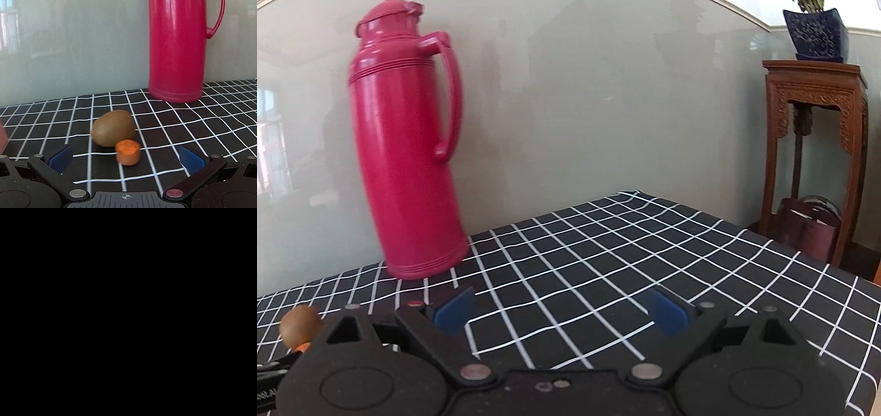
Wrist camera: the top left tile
**Is the camera more than 41 cm away from the brown kiwi at [113, 127]?**
no

**Is the camera more than 10 cm away from the orange carrot chunk at [128, 152]?**
yes

**Is the camera more than 70 cm away from the tall pink thermos at [177, 29]?**
no

**Is the camera more than 16 cm away from the point at [88, 117]?**
yes

